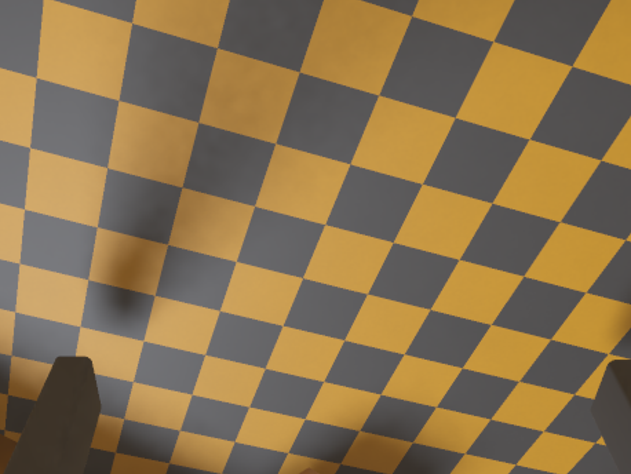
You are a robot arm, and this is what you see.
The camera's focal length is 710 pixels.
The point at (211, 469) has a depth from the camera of 16.2 centimeters.
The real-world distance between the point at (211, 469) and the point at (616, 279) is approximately 9.6 centimeters.
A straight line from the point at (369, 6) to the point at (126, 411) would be 9.8 centimeters long.
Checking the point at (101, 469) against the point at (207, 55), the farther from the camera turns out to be the point at (101, 469).
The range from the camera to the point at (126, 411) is 15.0 centimeters.
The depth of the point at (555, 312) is 13.4 centimeters.
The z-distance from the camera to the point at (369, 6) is 9.9 centimeters.
